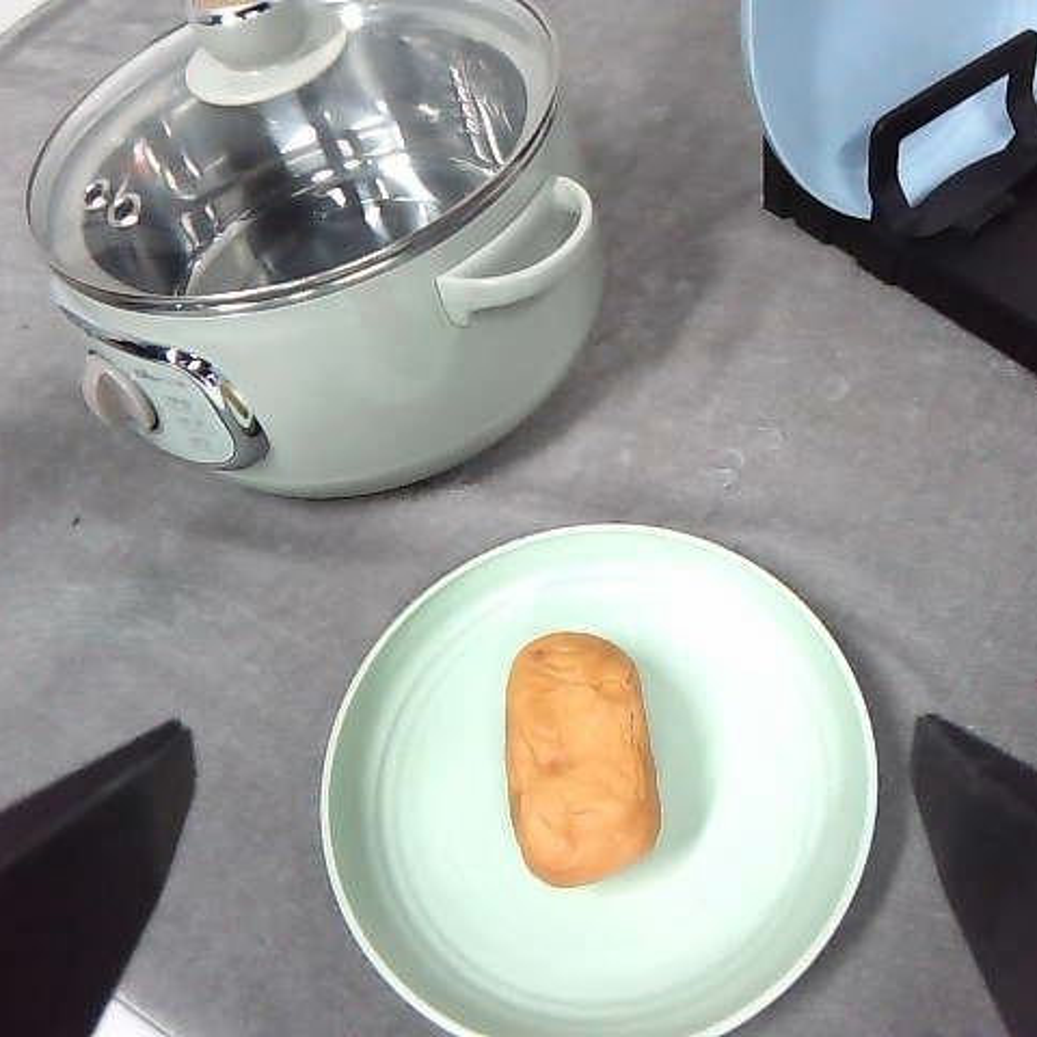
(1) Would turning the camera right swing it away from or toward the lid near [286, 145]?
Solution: Away from.
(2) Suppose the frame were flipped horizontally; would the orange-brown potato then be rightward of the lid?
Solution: No.
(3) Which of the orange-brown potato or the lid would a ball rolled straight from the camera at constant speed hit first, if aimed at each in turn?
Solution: The orange-brown potato.
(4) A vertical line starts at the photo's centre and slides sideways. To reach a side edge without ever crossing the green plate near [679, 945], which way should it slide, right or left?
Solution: Left.
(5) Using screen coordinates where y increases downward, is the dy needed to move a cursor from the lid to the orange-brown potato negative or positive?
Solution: Positive.
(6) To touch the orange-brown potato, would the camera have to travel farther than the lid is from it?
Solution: No.
